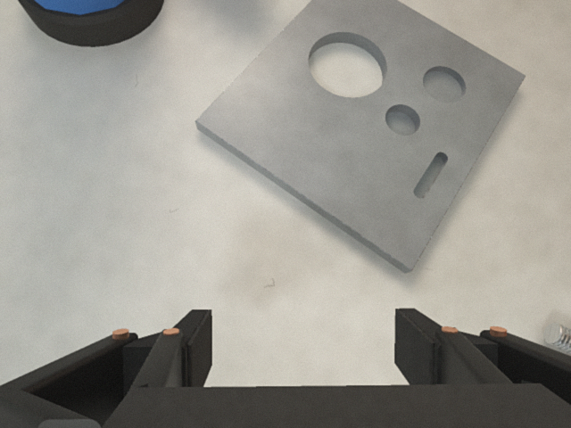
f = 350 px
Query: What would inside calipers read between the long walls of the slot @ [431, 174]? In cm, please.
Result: 0.8
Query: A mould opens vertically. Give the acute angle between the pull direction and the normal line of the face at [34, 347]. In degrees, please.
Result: 0
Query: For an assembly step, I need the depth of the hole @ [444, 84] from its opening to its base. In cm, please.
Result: 0.5
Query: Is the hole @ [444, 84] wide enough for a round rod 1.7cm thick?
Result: yes
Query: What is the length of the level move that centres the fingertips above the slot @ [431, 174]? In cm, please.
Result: 12.0
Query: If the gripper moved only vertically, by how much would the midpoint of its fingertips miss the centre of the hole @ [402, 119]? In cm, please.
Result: 14.3
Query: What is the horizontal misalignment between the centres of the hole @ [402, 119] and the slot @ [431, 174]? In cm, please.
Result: 3.9
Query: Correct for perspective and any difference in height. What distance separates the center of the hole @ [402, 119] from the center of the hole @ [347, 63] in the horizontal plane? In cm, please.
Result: 5.1
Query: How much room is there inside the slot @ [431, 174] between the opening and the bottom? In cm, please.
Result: 0.6
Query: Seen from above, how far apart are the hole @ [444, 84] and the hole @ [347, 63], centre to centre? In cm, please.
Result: 6.4
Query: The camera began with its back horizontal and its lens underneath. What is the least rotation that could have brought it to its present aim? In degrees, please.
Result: 19
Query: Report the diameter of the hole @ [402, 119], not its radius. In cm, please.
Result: 2.2
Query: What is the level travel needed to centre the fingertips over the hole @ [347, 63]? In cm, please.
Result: 16.9
